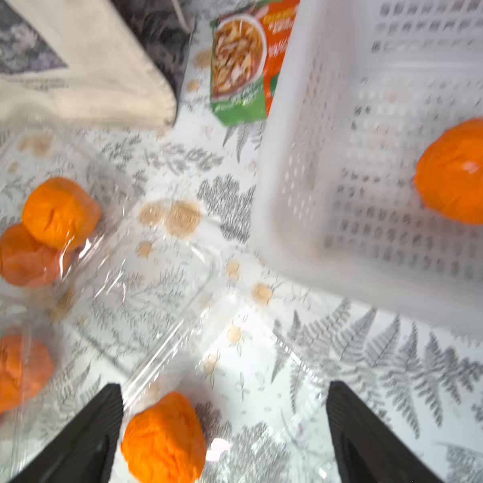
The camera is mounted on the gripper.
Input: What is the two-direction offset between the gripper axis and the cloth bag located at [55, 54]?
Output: left by 18.2 centimeters, up by 12.8 centimeters
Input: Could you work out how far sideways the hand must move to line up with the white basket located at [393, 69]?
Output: right by 16.7 centimeters
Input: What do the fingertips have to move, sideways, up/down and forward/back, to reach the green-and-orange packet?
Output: right by 3.2 centimeters, up by 15.0 centimeters, forward by 31.7 centimeters
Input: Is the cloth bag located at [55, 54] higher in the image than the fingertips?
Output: yes
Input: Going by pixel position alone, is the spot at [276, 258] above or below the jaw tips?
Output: above
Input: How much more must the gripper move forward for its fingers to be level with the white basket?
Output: about 24.8 centimeters
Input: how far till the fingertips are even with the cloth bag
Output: about 28.1 centimeters
